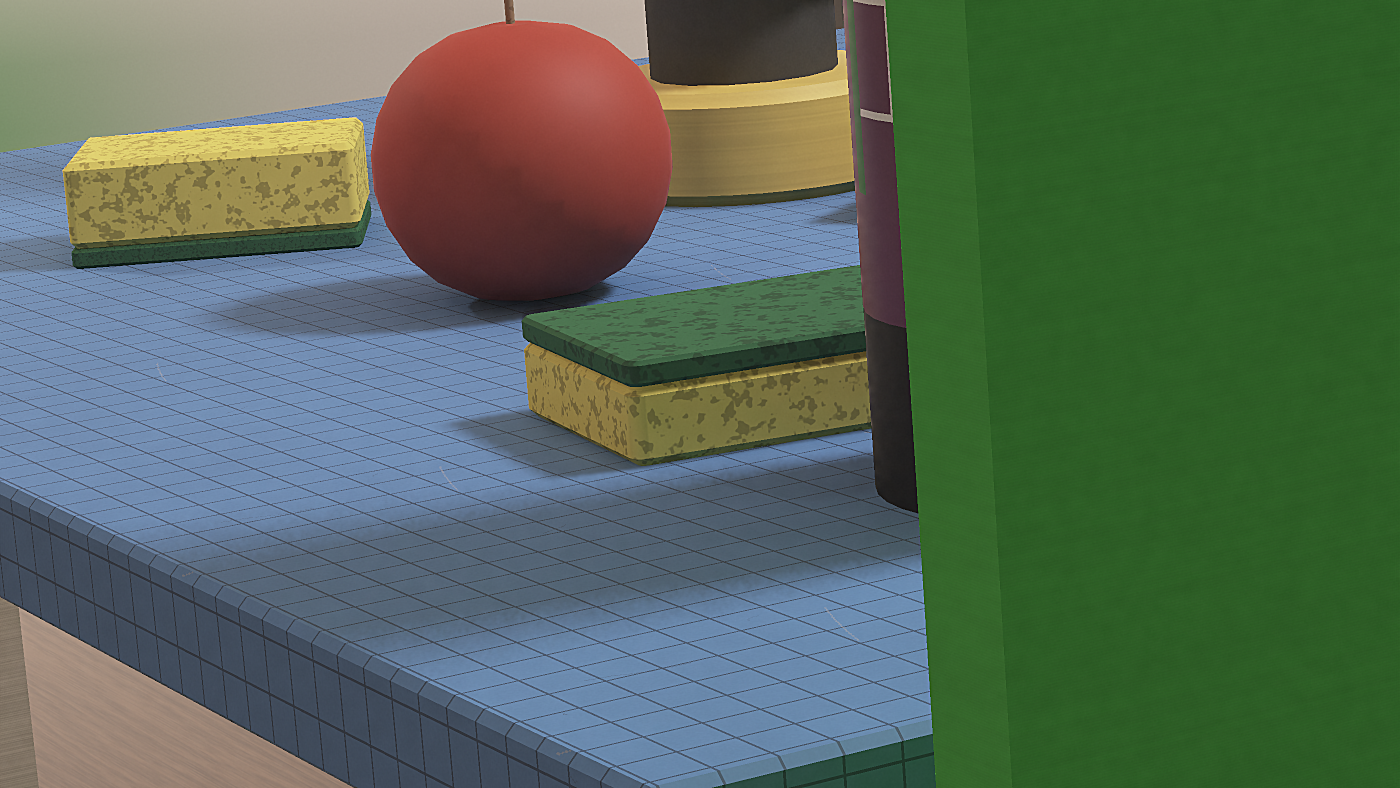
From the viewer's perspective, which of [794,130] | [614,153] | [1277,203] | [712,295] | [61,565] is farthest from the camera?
[794,130]

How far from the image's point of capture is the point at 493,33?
1122 mm

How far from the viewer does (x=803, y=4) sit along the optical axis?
4.205ft

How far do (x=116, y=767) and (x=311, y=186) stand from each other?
2.706m

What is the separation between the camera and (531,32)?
112.0cm

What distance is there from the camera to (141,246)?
124.5 centimetres

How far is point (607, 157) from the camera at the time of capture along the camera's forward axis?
1106 mm

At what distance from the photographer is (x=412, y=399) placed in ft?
3.360

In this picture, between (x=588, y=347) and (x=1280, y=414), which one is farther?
(x=588, y=347)

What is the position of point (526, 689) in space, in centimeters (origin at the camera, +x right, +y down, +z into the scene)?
(-3.2, 5.4, 76.3)

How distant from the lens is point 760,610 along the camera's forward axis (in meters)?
0.805

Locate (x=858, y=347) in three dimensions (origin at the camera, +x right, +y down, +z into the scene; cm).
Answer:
(3.6, -1.1, 94.7)

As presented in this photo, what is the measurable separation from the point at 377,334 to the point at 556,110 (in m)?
0.077

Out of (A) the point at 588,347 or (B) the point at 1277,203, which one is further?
(A) the point at 588,347

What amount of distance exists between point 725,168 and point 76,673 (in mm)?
3043

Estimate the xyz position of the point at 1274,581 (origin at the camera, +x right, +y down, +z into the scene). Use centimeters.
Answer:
(8.2, 2.7, 59.2)

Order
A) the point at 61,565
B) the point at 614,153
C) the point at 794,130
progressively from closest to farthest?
the point at 61,565
the point at 614,153
the point at 794,130

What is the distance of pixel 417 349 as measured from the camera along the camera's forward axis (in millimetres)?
1086

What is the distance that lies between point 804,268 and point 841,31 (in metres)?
0.518

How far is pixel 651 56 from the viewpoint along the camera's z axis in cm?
130.3

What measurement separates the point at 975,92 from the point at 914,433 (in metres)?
0.054

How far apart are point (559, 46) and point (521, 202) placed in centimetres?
4.6

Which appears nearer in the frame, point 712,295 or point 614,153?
point 712,295
